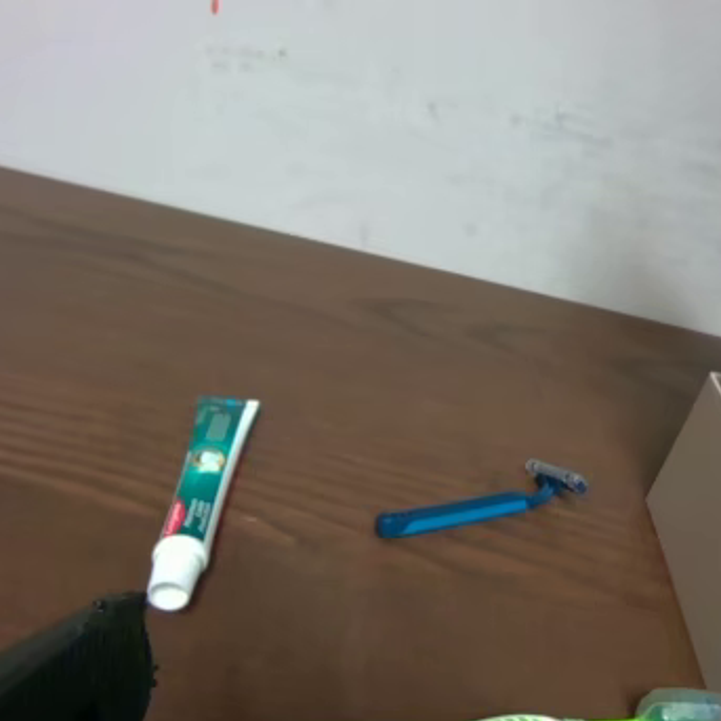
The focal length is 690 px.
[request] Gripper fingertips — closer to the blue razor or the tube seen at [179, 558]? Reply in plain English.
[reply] Looking at the blue razor and the tube seen at [179, 558], the one closer to the robot's fingers is the tube.
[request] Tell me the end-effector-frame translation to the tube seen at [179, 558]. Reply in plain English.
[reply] The fingertips will meet the tube seen at [179, 558] after a gripper-frame move of 4.4 inches left, 4.3 inches down and 5.5 inches forward.
